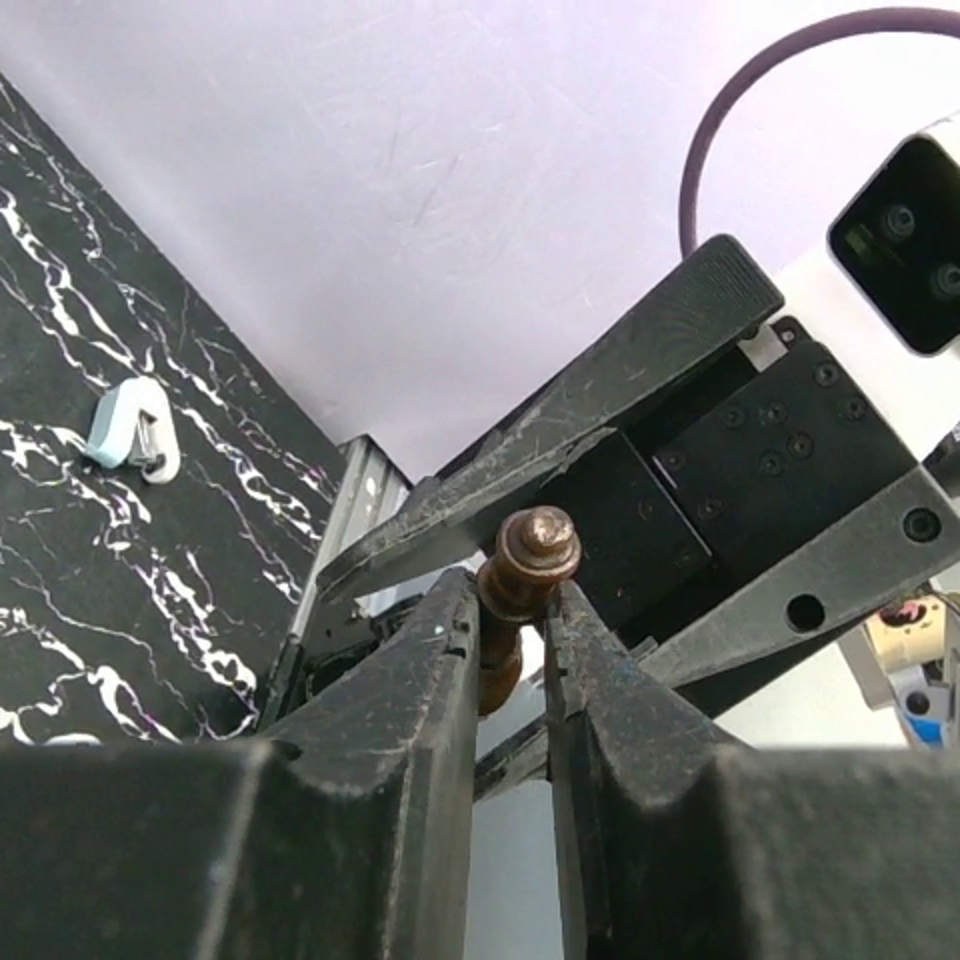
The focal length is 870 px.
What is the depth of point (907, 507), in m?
0.19
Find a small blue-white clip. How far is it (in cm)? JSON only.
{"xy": [131, 439], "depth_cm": 52.8}
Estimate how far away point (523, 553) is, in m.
0.13
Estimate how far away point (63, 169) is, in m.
0.61
